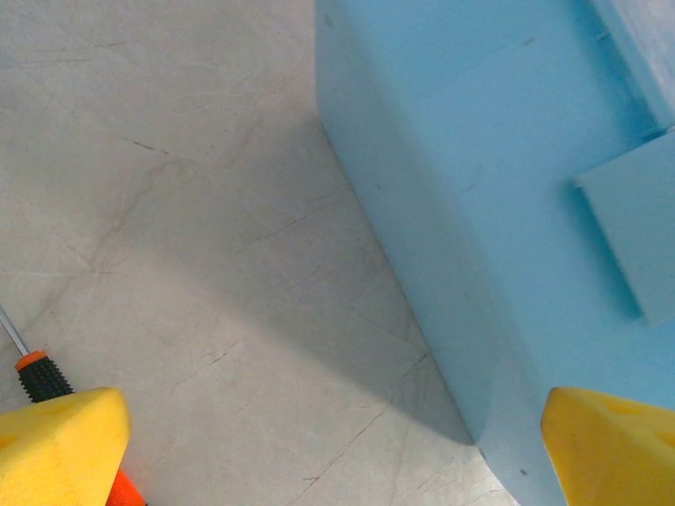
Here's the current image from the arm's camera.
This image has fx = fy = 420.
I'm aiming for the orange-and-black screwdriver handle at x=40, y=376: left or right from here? Easy: left.
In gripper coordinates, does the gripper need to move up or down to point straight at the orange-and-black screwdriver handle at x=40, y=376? Shift down.
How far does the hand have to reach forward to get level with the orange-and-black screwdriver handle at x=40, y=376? About 5.8 cm, forward only.
